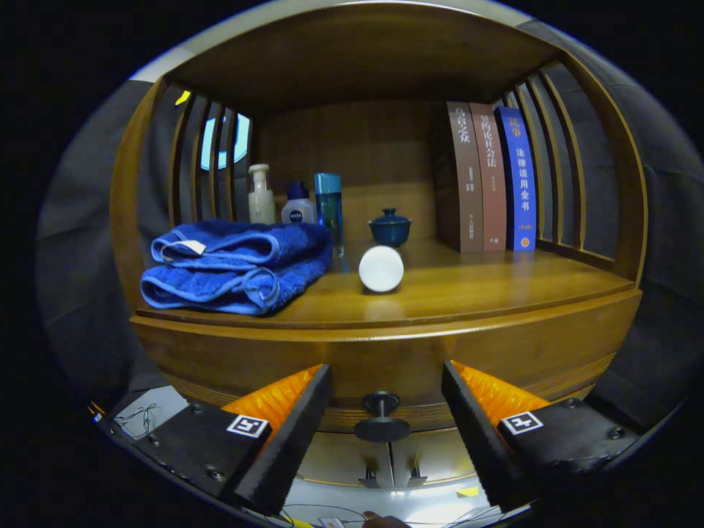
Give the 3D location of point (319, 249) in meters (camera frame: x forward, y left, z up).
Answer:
(0.284, 0.039, 0.020)

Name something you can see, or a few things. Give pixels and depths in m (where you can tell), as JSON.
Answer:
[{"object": "worktop", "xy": [482, 290], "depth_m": 0.174}, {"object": "dark round drawer knob", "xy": [380, 418]}, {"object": "wooden cabinet", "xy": [380, 352], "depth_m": 0.135}, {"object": "little blue lidded cup", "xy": [390, 227], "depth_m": 0.366}, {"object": "folded blue towel", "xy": [236, 264], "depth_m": 0.187}]

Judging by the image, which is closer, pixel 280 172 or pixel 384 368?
pixel 384 368

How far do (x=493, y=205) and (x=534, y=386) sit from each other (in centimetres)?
27.5

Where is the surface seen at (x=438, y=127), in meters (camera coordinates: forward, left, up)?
(0.322, -0.134, 0.265)

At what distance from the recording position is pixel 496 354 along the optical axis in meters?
0.127

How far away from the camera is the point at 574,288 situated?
140 mm

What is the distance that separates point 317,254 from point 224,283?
0.124m

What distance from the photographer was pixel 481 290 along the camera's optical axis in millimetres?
174

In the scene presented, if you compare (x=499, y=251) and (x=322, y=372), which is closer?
(x=322, y=372)

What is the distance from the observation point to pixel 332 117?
41.9cm

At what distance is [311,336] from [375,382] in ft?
0.179

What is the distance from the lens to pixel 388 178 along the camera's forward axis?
0.456 m

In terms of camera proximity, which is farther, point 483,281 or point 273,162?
point 273,162

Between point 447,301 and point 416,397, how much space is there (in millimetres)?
84

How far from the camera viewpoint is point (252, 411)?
0.267 feet

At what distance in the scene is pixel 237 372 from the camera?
15.4cm

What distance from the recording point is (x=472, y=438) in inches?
2.49
